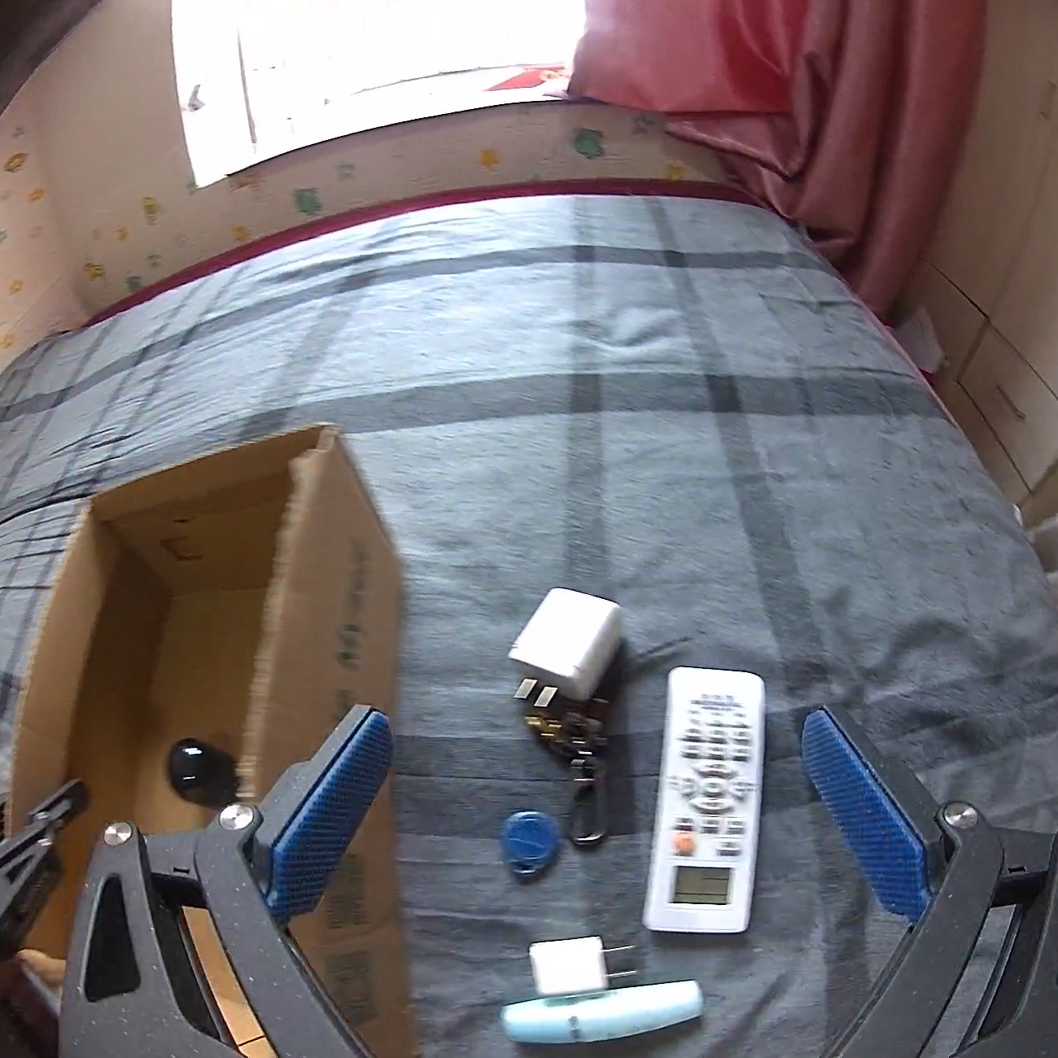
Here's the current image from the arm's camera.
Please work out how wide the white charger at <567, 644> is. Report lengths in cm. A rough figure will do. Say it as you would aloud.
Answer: five centimetres
